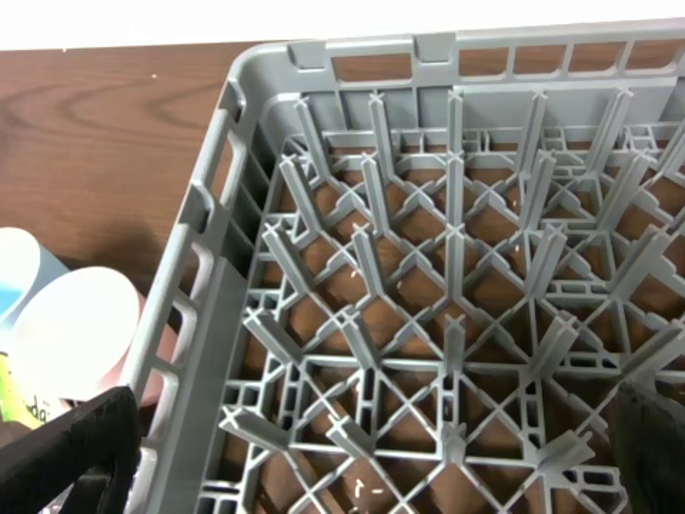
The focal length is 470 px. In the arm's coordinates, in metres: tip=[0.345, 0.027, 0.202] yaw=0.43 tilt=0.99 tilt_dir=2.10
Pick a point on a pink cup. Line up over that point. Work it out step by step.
Pink cup: pixel (73, 333)
Where the gripper would land: (425, 500)
Gap right in the image ≈ -0.192 m
Gap up in the image ≈ 0.078 m
Image right, in the arm's axes = (cos(yaw), sin(yaw)) = (cos(0.43), sin(0.43)) = (0.909, 0.417)
Image up, in the arm's axes = (-sin(yaw), cos(yaw)) = (-0.417, 0.909)
Move = gap right × image right + gap up × image up = -0.192 × (0.909, 0.417) + 0.078 × (-0.417, 0.909) = (-0.207, -0.009) m
New position = tip + move = (0.345, 0.027) + (-0.207, -0.009) = (0.138, 0.018) m
Distance to move = √((-0.207)² + (-0.009)²) = 0.207 m
Already lined up (within 0.02 m)? 0.207 ≥ 0.02, so no
